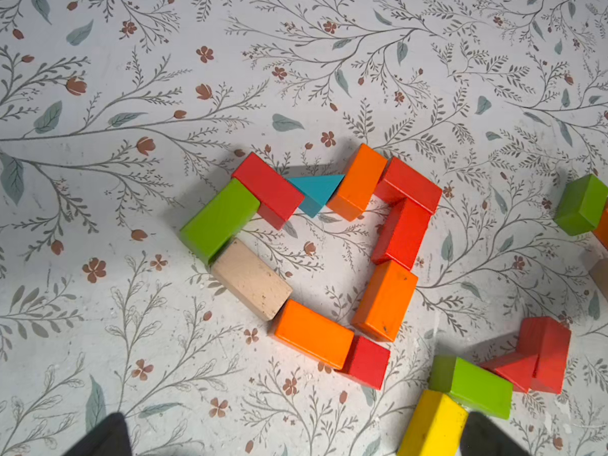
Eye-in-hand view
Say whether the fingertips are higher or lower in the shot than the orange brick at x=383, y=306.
lower

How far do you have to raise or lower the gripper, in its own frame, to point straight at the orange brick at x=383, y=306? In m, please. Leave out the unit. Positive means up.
-0.090

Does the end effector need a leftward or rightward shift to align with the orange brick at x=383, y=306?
right

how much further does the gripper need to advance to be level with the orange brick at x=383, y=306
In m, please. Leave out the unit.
0.165

